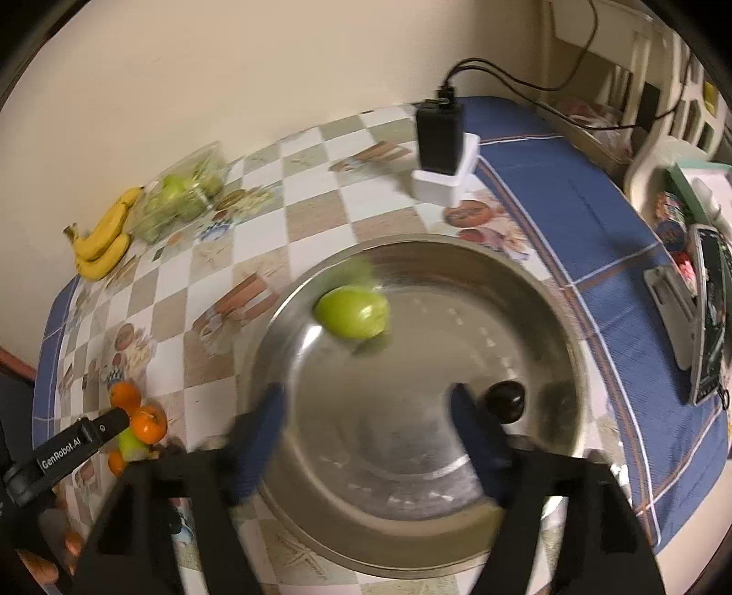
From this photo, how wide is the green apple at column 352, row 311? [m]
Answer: 0.057 m
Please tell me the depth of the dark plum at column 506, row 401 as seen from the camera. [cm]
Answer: 15.2 cm
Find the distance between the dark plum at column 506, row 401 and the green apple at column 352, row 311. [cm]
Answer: 11.6 cm
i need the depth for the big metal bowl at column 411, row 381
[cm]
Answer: 19.2 cm
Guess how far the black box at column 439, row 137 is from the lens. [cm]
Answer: 19.9 cm
